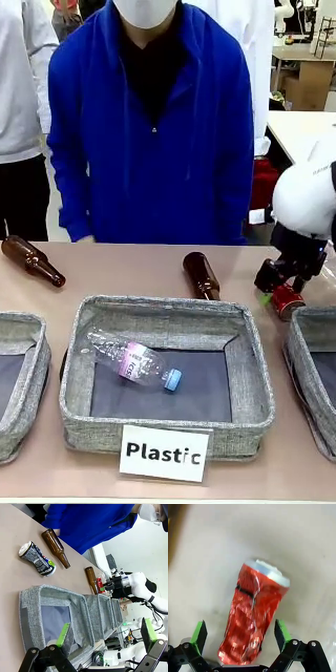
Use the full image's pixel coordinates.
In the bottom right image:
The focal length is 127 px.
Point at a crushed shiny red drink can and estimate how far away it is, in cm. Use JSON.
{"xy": [252, 612], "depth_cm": 11.9}
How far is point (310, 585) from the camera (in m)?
0.147
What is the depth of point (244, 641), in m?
0.129
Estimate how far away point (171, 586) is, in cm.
16.7
